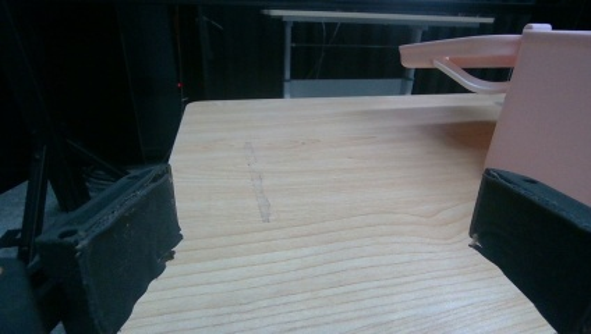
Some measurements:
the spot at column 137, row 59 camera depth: 1304 millimetres
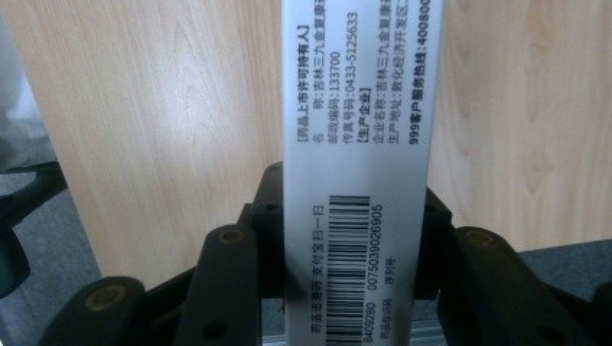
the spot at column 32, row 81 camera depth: 245 millimetres
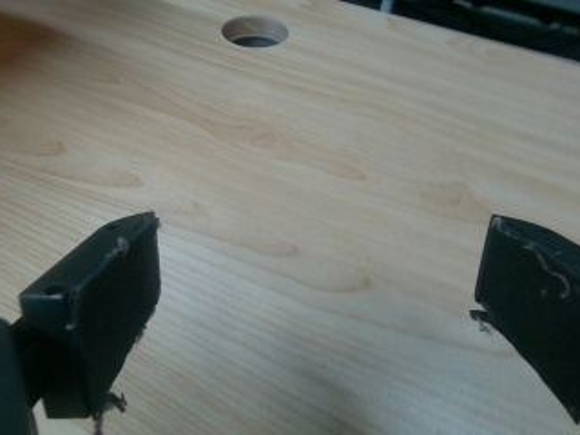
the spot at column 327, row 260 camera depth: 173 millimetres
